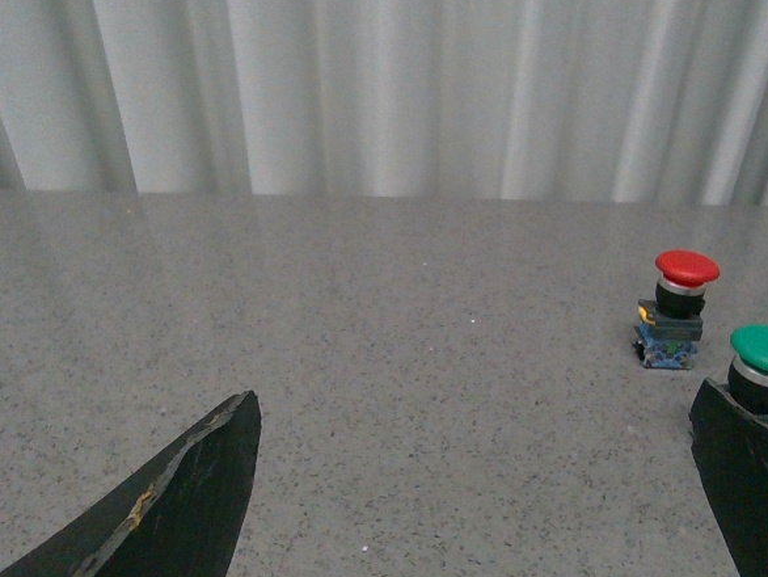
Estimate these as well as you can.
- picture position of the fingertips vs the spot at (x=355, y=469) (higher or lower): Higher
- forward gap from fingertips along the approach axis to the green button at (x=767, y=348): 13 centimetres
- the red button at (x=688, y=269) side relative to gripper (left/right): Right
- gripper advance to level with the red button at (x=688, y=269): 22 centimetres
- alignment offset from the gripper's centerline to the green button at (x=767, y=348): 16 centimetres right and 8 centimetres down
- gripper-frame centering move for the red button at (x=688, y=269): 16 centimetres right and 8 centimetres down
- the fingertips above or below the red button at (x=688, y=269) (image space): Below
